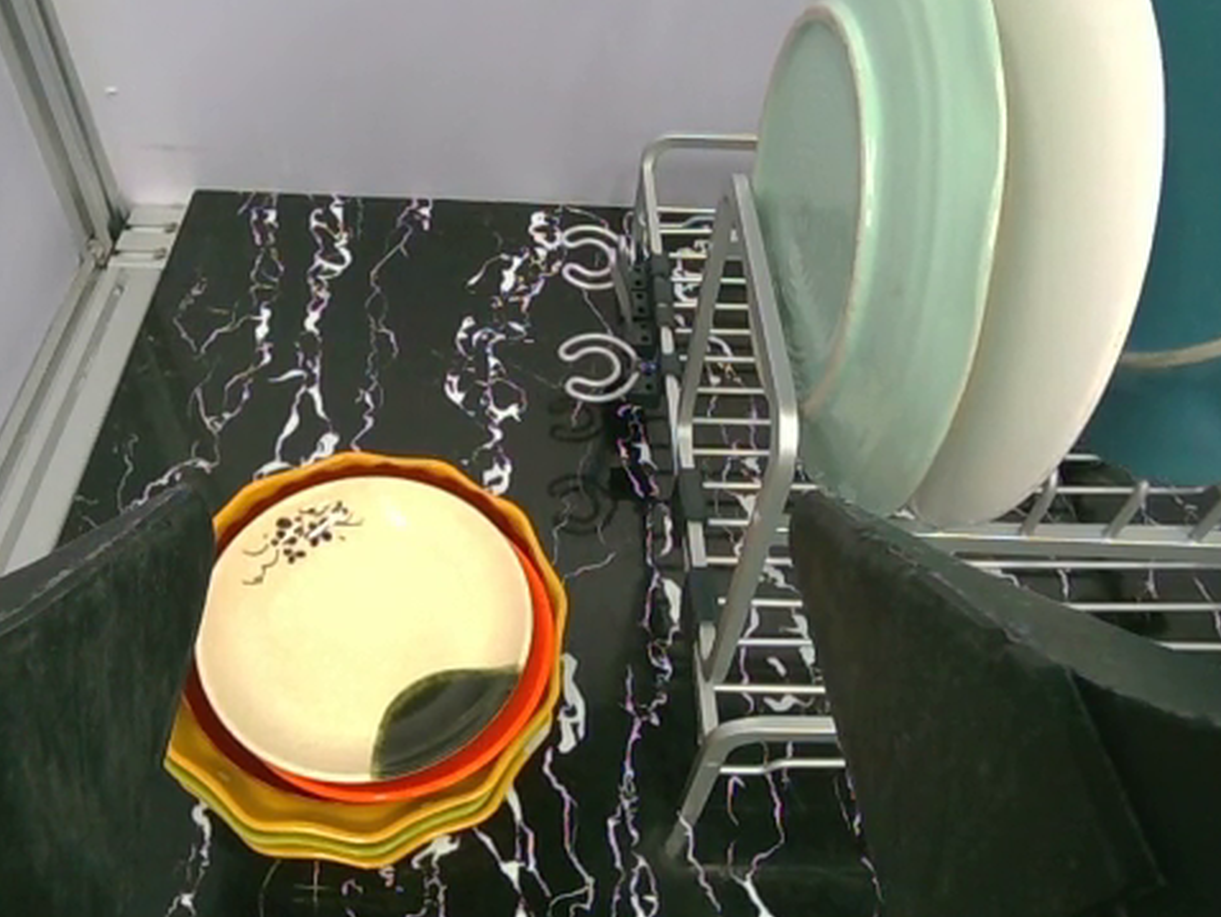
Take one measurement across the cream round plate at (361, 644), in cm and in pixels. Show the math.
Real span ≈ 14.9 cm
Opposite edges: (330, 780), (402, 479)
Span in pixels = √((402 - 330)² + (780 - 479)²) = 309 px
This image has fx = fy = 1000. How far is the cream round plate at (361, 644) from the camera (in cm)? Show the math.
Distance from the camera = focal length × real span / span in pixels = 1000 × 14.9 / 309 = 48.2 cm
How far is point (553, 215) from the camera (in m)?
0.758
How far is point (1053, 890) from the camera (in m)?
0.079
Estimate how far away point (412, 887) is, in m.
0.445
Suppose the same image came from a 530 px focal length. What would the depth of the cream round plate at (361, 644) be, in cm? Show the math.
Distance from the camera = focal length × real span / span in pixels = 530 × 14.9 / 309 = 25.6 cm
